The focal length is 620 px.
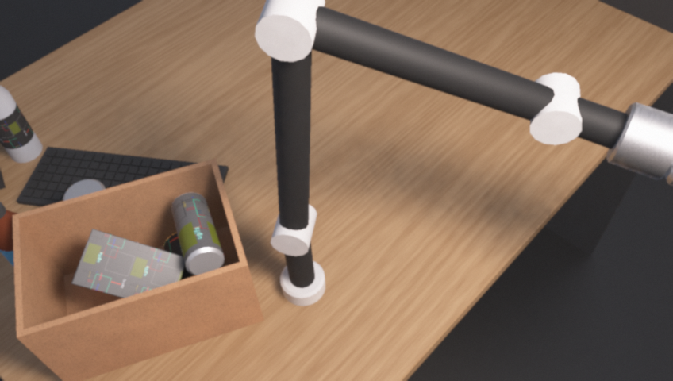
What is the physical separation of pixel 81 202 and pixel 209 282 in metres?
0.24

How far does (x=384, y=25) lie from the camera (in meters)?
1.39

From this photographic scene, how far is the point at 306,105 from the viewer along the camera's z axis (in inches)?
25.58

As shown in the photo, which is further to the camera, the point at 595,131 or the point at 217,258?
the point at 217,258

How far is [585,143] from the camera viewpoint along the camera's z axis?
1.16m

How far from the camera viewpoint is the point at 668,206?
207.7 cm

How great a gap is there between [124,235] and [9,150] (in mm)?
341

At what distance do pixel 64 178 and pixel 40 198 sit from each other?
54 millimetres

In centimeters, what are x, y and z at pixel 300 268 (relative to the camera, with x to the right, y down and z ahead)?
(-5.3, 11.5, 91.3)

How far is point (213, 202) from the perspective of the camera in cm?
101.3

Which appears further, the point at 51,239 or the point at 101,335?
the point at 51,239

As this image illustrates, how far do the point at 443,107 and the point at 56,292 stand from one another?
76.8cm

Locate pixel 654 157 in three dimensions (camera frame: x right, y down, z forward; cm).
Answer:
(32.1, -3.3, 62.9)

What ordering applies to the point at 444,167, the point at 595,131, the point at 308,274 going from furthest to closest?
the point at 444,167
the point at 308,274
the point at 595,131

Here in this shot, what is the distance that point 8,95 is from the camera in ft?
3.58

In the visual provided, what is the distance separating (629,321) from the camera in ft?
6.03

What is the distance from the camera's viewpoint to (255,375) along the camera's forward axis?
0.92 meters

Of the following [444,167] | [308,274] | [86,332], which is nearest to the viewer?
[86,332]

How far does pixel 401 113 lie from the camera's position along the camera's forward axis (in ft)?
4.02

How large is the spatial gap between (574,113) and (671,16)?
86.4 centimetres

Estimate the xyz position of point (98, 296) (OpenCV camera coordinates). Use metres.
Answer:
(-0.384, 0.170, 1.001)

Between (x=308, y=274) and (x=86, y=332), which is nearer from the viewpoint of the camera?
(x=86, y=332)

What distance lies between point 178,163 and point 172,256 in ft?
1.01
